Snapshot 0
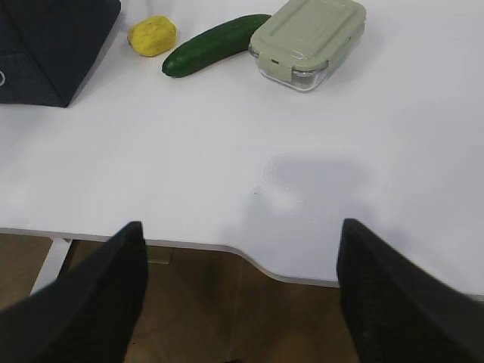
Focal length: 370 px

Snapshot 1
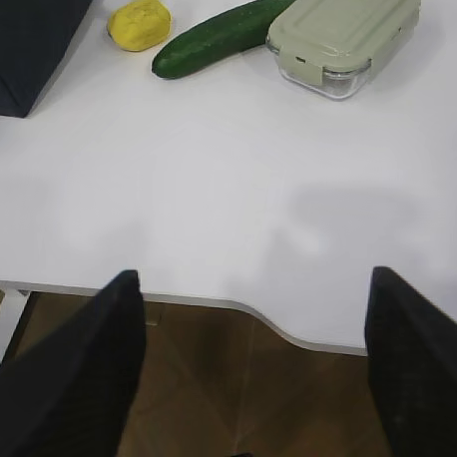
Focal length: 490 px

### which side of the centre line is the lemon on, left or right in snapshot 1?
left

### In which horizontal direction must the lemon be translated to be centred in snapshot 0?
right

